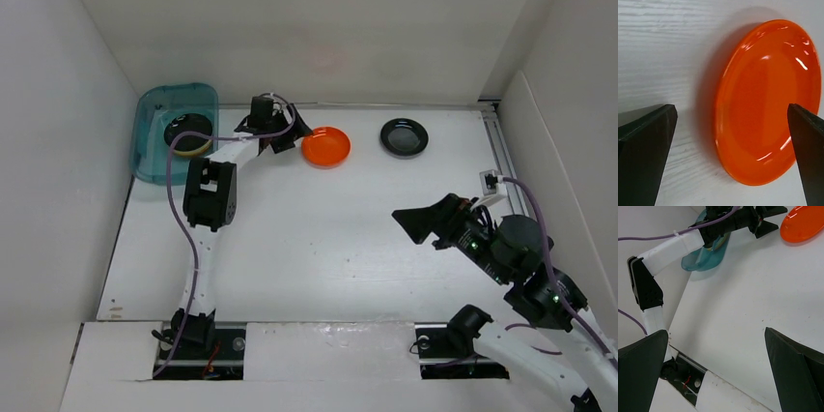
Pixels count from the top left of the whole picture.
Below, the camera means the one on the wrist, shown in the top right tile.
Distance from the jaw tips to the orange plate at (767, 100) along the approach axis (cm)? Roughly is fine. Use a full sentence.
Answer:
Along the gripper's pointing direction, the orange plate at (767, 100) lies ahead of the fingertips by 4cm.
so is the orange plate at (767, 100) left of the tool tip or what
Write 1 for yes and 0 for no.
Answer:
0
